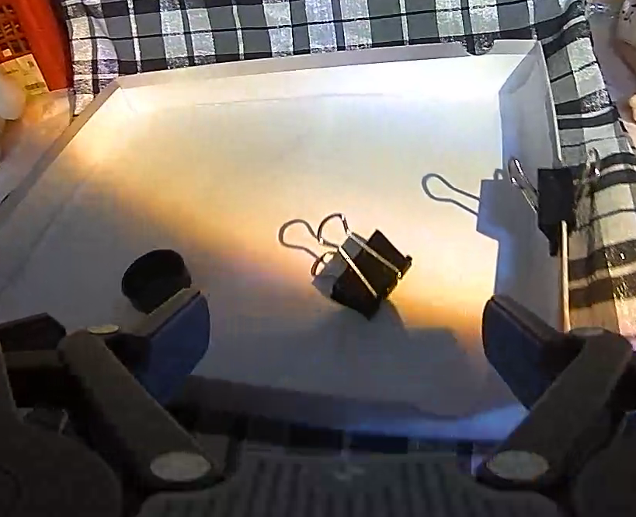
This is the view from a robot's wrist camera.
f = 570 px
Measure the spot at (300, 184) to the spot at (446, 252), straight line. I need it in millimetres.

94 millimetres

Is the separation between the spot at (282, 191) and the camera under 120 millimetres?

No

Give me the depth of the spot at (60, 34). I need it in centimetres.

46.5 centimetres

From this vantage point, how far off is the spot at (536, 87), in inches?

11.2 inches

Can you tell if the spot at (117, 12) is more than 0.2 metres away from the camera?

Yes

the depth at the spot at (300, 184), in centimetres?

30.9 centimetres

